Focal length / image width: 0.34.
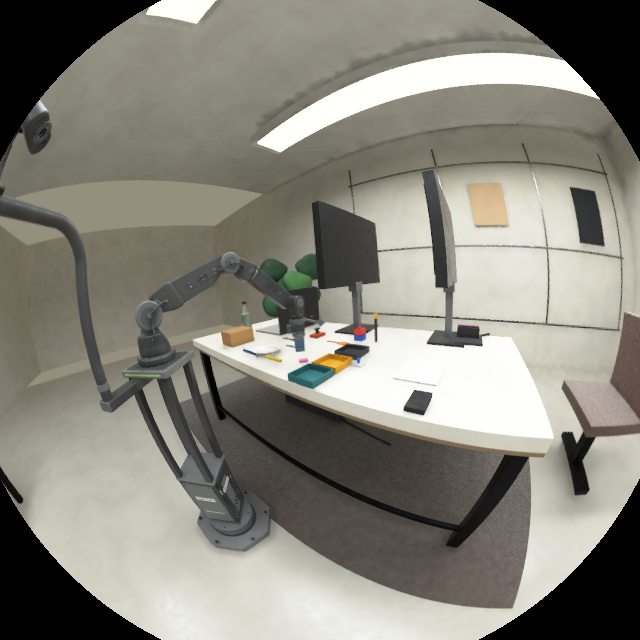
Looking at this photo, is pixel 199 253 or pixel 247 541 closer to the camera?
pixel 247 541

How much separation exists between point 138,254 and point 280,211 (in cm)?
407.1

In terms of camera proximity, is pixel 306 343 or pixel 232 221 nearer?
pixel 306 343

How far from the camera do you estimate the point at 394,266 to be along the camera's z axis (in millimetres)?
2757

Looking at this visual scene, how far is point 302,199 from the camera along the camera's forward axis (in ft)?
11.501

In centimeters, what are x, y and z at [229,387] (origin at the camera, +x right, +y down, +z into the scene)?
(-103.0, 76.8, 222.0)

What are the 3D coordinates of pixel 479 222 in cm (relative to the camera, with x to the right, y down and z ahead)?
(189.3, -115.7, 187.6)

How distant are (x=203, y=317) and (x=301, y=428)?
5.592m

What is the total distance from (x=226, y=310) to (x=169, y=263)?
7.428 feet

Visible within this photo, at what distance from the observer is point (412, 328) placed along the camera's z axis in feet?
9.063

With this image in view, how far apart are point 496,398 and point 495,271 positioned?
89.75 inches

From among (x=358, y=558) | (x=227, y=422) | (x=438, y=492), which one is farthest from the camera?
(x=227, y=422)

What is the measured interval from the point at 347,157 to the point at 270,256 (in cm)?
251.3

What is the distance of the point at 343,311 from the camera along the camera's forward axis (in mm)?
3444

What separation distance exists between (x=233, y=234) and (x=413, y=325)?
194.92 inches

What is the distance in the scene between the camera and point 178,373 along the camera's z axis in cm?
260.9

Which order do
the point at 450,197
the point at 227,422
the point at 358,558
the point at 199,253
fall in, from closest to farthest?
1. the point at 358,558
2. the point at 227,422
3. the point at 450,197
4. the point at 199,253

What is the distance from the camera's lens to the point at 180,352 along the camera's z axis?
59.6 centimetres

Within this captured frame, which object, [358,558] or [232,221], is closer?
[358,558]

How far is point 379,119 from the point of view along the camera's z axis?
1801 millimetres

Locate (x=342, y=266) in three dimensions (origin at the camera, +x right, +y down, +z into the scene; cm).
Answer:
(12.9, -30.8, 120.7)

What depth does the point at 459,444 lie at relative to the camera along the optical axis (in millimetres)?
393

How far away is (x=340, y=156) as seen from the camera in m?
2.819
